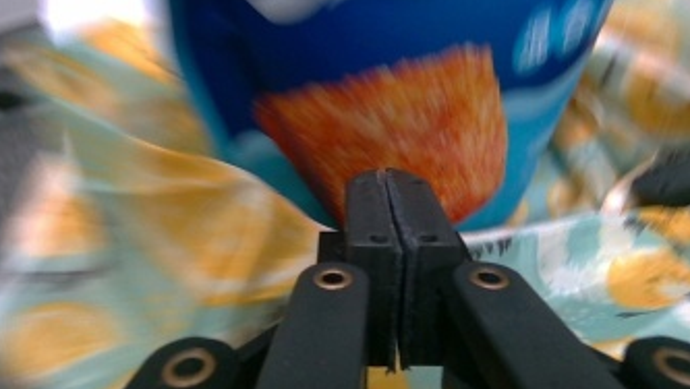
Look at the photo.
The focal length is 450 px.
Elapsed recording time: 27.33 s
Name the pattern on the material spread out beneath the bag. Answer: Yellow and white shapes on pale green
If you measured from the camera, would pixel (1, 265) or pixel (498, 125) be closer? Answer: Pixel (498, 125).
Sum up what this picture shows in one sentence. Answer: A closed black gripper is in front of a blue bag with an orange-brown shape on it, lying on a wrinkled, yellow-patterned covering.
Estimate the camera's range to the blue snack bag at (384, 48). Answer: 11.6 cm.
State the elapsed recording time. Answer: The elapsed recording time is 27.33 s.
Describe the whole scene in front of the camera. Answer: A black two-fingered gripper with its jaws closed points at a blue bag printed with a large orange-brown, chip-like shape. The bag rests on a rumpled pale green cloth or sheet with yellow and white shapes printed on it. Much of the picture is blurred.
